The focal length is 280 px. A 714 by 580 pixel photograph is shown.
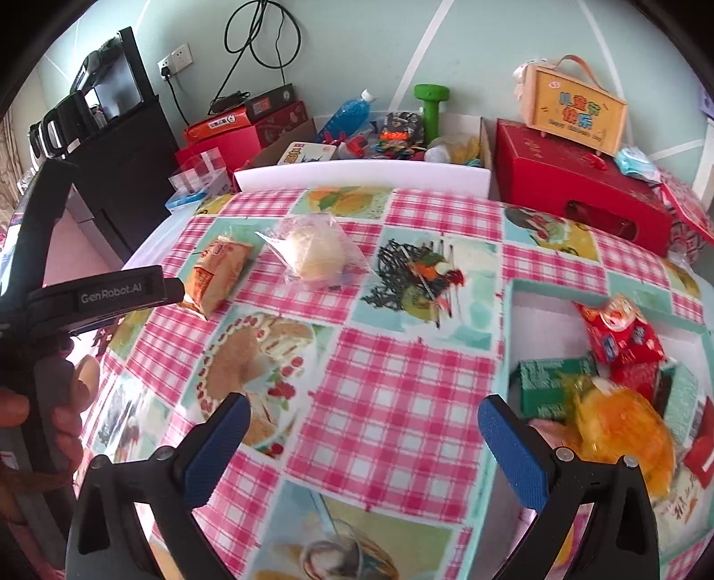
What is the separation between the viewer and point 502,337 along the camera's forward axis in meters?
0.20

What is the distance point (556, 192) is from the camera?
0.947 ft

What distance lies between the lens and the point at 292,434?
0.18 metres

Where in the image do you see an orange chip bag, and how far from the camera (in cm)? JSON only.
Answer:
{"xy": [214, 272], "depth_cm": 24.5}

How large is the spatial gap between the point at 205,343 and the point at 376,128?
1.699 ft

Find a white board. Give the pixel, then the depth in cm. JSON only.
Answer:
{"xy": [361, 176], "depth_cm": 33.6}

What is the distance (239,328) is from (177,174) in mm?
494

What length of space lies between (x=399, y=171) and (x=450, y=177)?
66mm

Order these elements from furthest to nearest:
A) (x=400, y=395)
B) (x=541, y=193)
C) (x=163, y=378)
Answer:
(x=541, y=193) → (x=163, y=378) → (x=400, y=395)

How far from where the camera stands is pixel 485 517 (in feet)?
0.41

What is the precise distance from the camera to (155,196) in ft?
1.70

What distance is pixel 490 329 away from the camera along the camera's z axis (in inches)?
8.01

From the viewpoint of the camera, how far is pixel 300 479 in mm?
157

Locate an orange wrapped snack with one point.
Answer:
(625, 428)

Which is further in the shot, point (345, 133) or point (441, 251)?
point (345, 133)

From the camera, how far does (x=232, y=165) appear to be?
501 millimetres

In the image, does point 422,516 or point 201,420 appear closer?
point 422,516

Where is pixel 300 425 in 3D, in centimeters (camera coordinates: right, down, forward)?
(-4.3, 7.8, 17.9)

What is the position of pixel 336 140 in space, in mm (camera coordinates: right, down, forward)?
(-54, -367, 493)

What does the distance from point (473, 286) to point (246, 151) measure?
0.53m

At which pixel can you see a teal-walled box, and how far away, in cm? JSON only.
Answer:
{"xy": [509, 312], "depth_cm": 17.4}

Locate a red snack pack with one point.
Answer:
(620, 330)
